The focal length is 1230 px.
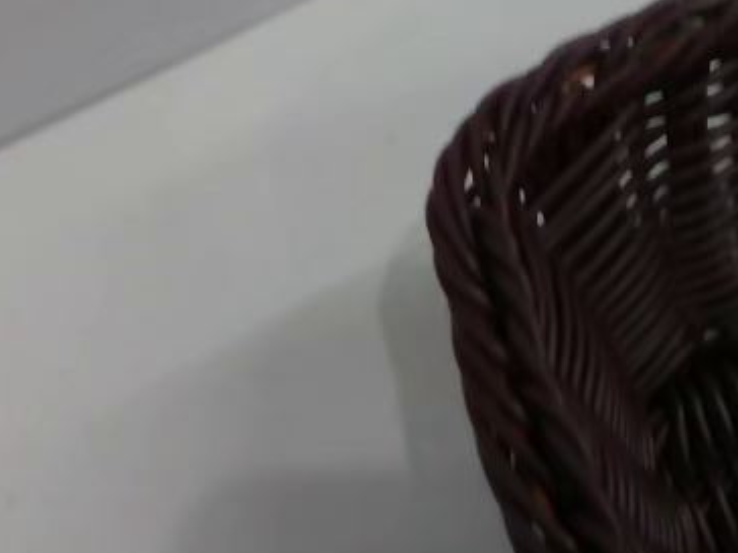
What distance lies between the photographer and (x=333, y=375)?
0.375 m

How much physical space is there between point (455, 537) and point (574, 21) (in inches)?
7.36

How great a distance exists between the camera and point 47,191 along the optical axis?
0.414 metres

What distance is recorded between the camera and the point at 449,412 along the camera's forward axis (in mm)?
368

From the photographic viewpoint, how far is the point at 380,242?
0.393 meters

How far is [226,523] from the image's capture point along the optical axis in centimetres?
35.7

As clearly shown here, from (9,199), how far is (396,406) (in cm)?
15.0

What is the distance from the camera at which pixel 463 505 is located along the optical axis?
0.353 metres

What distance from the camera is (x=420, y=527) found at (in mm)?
351

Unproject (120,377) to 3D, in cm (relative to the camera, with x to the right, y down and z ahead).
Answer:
(-7.7, 3.1, 38.2)

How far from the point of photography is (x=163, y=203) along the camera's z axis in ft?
1.343

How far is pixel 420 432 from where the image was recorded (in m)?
0.365

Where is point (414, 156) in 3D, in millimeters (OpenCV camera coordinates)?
(15, -40, 408)

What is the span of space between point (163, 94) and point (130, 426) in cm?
12.0

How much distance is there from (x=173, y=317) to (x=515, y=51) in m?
0.148

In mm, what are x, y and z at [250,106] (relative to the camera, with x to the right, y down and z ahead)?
(-41, -59, 422)

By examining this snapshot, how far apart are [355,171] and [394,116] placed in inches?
0.96

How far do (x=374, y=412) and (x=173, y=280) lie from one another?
0.080m
